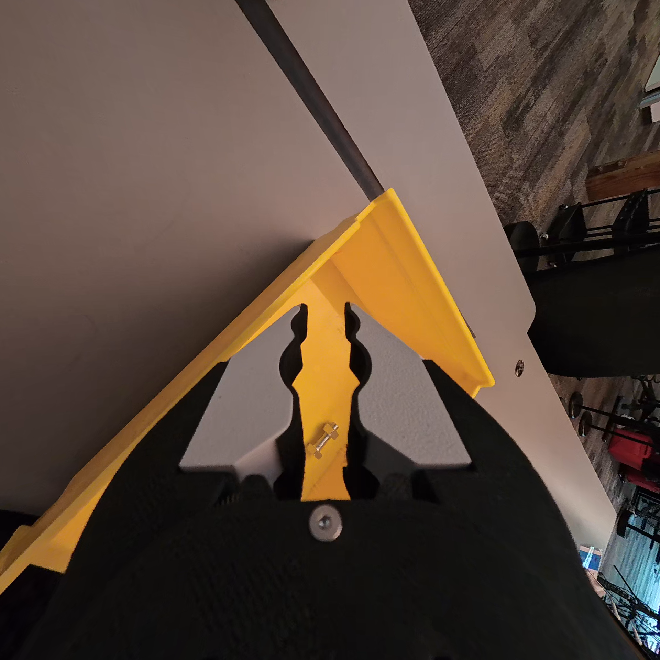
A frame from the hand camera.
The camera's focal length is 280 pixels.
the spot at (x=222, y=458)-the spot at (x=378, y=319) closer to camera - The spot at (x=222, y=458)
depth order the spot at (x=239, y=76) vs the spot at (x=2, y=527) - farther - The spot at (x=239, y=76)
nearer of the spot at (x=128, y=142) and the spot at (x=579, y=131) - The spot at (x=128, y=142)
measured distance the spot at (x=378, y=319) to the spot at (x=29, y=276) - 28 centimetres
